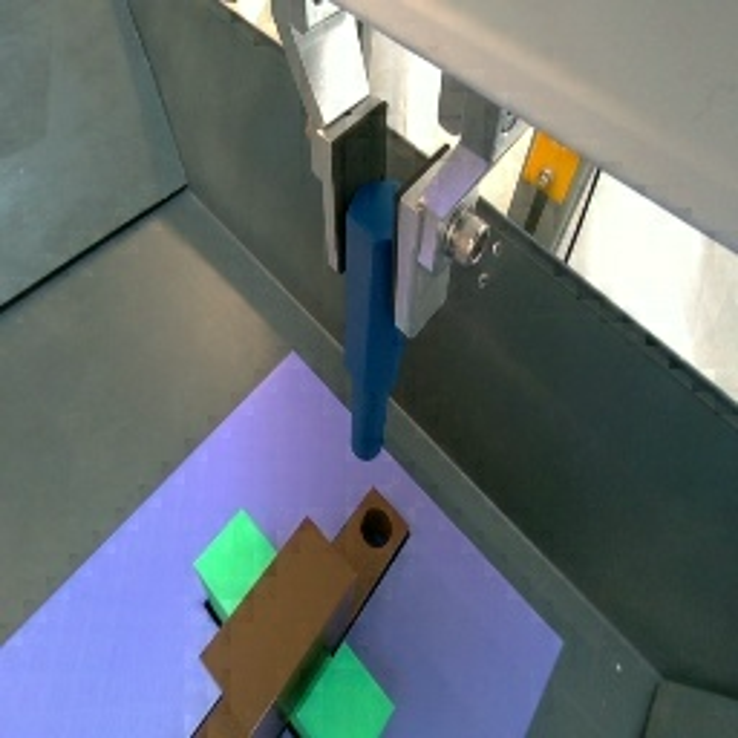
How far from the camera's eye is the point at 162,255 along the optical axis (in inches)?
17.45

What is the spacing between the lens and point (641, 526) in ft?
0.956

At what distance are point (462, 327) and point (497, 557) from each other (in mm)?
134

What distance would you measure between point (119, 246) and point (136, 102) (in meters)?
0.115

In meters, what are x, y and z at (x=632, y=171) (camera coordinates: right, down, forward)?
(0.039, -0.021, 0.063)

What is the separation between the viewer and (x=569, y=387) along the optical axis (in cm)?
29.6

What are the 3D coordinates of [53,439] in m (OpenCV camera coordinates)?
(-0.239, 0.042, 0.346)

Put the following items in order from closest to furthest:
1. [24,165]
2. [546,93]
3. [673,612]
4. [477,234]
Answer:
[546,93], [477,234], [673,612], [24,165]

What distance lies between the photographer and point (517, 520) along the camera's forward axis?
351 millimetres

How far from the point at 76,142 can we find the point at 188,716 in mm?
399

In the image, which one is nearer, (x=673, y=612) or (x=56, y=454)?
(x=673, y=612)

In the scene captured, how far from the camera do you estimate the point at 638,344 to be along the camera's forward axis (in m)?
0.261

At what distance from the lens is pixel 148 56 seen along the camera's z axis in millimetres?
458

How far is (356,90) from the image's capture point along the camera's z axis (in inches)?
5.12

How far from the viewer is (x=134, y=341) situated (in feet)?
1.291

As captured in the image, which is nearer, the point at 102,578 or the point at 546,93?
the point at 546,93

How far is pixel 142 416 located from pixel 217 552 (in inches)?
7.36

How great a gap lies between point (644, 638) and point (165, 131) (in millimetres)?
547

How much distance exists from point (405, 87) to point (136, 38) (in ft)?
0.907

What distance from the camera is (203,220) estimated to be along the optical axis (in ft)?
1.544

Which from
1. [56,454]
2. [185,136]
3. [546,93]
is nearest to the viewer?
[546,93]

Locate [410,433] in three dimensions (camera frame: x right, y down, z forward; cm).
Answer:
(4.2, 4.1, 38.1)

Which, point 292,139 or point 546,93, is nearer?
point 546,93
